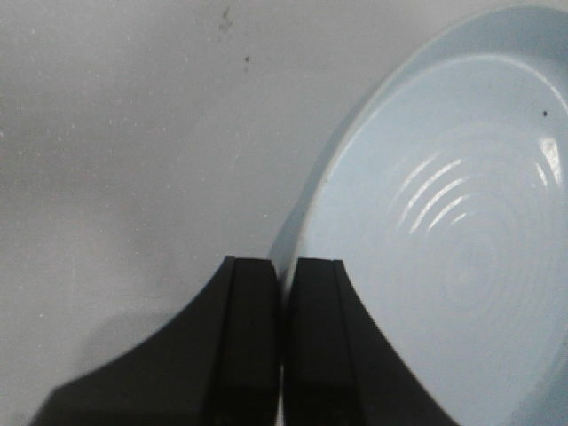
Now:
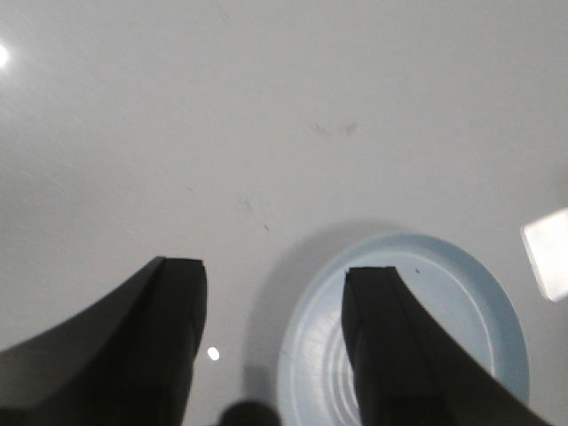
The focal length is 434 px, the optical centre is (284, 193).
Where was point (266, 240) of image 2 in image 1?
[252, 80]
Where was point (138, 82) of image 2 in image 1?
out of view
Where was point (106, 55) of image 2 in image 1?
out of view
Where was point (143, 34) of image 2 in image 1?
out of view
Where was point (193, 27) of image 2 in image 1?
out of view
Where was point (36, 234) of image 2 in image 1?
out of view
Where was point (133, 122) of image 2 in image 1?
out of view
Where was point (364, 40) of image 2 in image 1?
out of view
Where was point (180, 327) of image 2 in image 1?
on the gripper
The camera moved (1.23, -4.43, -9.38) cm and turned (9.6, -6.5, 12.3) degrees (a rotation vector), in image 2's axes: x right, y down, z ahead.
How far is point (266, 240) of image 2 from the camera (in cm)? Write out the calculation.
Same point in image 1: (252, 80)
Lens distortion: small
Without the rotation = (252, 80) rotated by (-9.6, 6.5, -12.3) degrees = (286, 159)
Shift in y = 159 - 240 = -81 px
Pixels from centre = 159 - 193 = -34 px
Depth = (focal length * move down - pixels from centre * move ahead) / shift = (434 * (-4.43) - (-34) * (-9.38)) / (-81) = (-1922.62 - 318.92) / (-81) = -2241.54 / (-81) = 27.7 cm
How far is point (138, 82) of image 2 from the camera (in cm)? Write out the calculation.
Same point in image 1: out of view, so can't triangulate
Estimated depth ~ 25.8 cm
